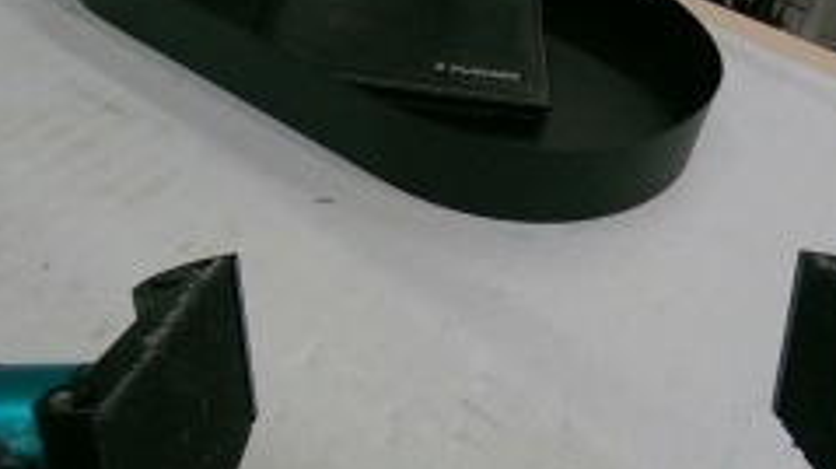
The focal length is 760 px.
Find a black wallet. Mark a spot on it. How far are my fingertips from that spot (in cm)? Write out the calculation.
Where the fingertips would meet: pixel (513, 386), depth ≈ 11.2 cm
Black wallet: pixel (421, 29), depth ≈ 29.8 cm
Ahead = object depth − fingertip depth = 29.8 − 11.2 = 18.6 cm
Right of the fingertips ≈ -2.1 cm
Down from the fingertips ≈ -12.9 cm
Straight-line distance = √(ahead² + right² + down²) = √(18.6² + (-2.1)² + (-12.9)²) = 22.7 cm
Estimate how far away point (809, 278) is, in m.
0.11
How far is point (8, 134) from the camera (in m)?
0.25
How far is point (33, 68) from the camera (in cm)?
27.8
